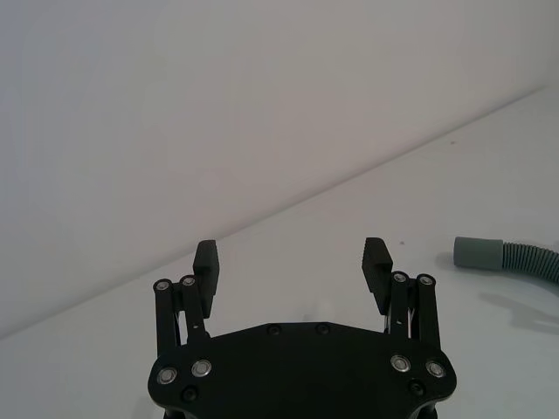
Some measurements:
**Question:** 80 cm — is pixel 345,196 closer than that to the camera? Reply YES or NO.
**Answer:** YES

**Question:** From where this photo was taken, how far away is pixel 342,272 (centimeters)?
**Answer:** Pixel 342,272 sits about 33.4 cm away.

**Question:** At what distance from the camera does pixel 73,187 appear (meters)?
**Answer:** Close to 0.331 m.

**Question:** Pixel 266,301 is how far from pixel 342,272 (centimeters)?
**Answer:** Best guess: 7.9 cm.

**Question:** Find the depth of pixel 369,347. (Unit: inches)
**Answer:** 3.9 in, roughly.

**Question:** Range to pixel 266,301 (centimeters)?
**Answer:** 31.3 cm, roughly.

